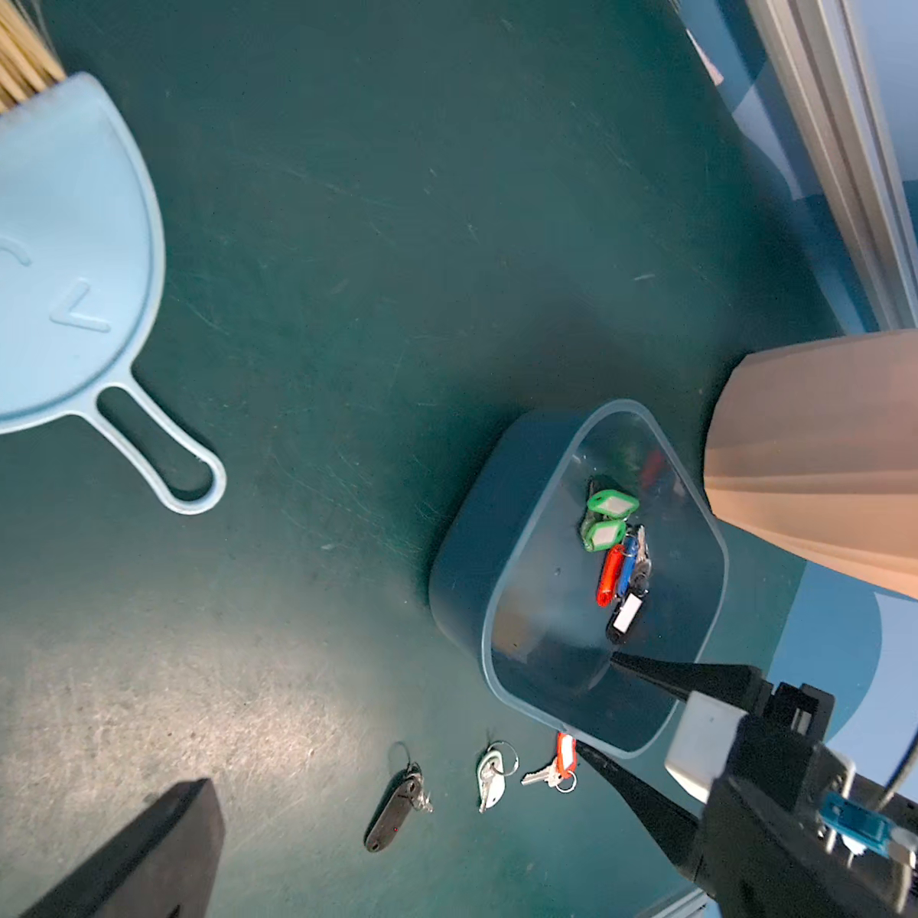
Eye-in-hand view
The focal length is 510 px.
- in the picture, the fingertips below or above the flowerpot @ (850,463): below
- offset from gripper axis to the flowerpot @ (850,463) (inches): 10.6 right, 2.3 down
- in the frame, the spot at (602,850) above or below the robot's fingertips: below
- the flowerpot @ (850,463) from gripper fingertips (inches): 15.0
